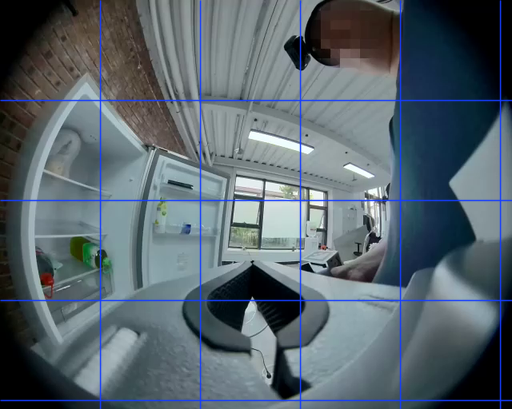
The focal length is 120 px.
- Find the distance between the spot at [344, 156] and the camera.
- Its depth is about 248 cm.
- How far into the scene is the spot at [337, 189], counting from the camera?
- It's about 387 cm away.
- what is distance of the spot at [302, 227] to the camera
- Estimated at 359 cm.
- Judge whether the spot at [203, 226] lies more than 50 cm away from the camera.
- yes
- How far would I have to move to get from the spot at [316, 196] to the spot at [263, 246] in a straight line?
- Just about 243 cm.
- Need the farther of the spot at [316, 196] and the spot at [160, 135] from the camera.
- The spot at [316, 196] lies farther out.
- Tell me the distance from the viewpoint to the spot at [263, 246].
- Roughly 331 cm.
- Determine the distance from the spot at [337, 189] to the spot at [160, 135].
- It's about 502 cm.
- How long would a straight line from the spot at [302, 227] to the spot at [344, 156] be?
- Looks like 233 cm.
